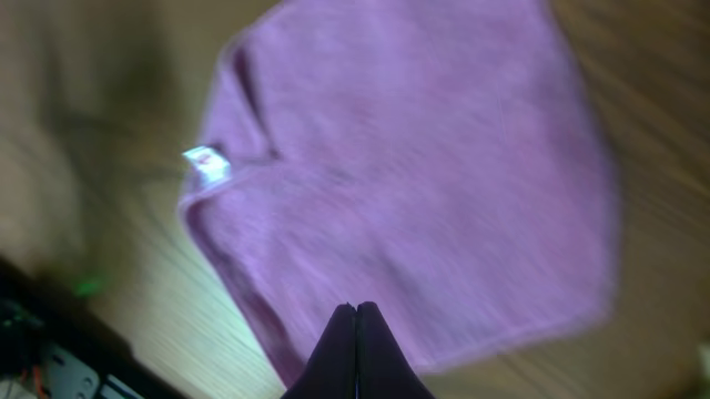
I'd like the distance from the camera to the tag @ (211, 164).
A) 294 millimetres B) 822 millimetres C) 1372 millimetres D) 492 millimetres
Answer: A
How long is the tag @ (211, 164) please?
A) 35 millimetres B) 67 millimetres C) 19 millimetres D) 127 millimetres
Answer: A
